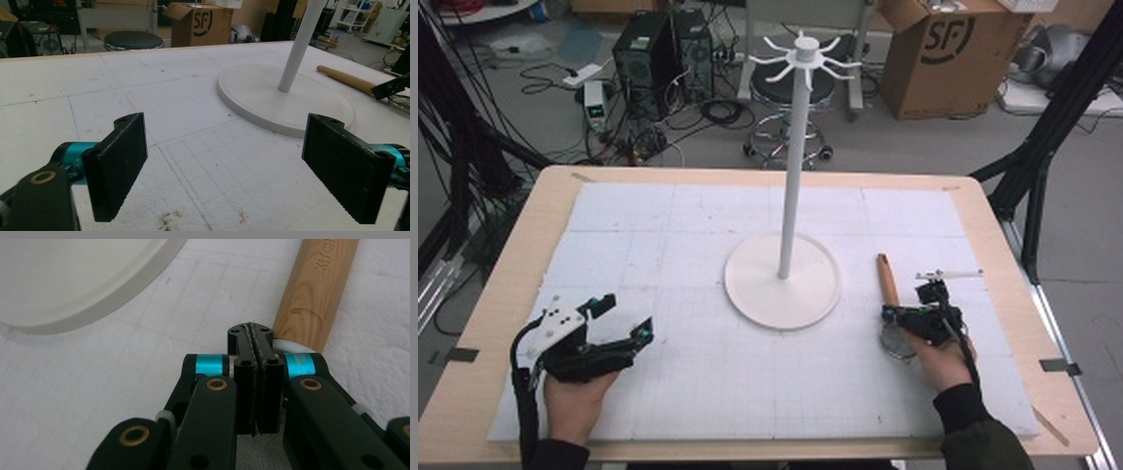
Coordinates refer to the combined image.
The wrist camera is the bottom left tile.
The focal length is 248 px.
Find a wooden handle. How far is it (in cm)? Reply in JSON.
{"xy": [324, 273], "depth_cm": 10.6}
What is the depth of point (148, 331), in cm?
13.6
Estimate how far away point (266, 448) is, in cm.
9.6
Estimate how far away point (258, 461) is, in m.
0.097
